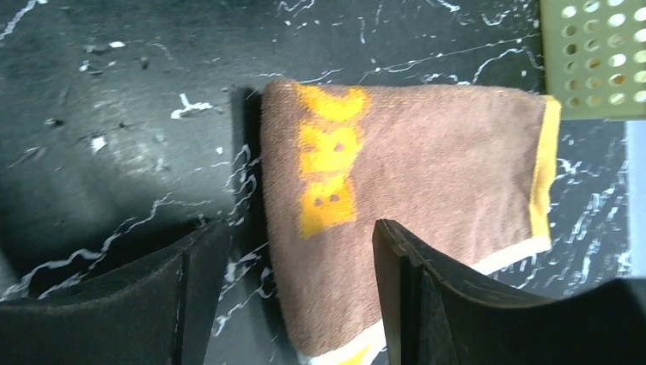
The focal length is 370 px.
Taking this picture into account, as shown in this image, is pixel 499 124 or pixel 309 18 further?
pixel 499 124

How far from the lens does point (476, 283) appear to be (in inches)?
3.17

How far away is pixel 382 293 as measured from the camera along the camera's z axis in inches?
5.19

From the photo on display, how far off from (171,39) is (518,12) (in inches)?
11.03

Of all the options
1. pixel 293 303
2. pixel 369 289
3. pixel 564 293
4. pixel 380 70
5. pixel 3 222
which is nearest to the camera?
pixel 3 222

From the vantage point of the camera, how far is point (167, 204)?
5.47 inches

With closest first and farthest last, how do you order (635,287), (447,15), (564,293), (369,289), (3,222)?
(635,287) → (3,222) → (369,289) → (447,15) → (564,293)

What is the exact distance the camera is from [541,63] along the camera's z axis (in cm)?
33.0

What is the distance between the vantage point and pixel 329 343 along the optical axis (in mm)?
157

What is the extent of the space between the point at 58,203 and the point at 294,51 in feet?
0.36

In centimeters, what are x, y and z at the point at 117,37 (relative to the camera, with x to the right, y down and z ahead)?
(-7.0, -5.0, 12.6)

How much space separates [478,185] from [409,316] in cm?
16.9

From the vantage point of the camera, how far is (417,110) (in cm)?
18.9

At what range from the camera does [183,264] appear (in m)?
0.10

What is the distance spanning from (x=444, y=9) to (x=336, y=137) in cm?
13.9

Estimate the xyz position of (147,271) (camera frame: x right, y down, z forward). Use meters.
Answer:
(-0.042, 0.021, 0.088)

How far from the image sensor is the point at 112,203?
0.13m

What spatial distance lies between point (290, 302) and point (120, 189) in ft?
0.26

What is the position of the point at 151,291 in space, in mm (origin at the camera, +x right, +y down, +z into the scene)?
(-37, 24, 80)

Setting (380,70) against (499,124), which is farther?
(499,124)

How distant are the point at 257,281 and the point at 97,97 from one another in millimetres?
95

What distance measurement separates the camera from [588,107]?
0.31 m

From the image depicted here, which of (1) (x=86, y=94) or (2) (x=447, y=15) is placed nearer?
(1) (x=86, y=94)
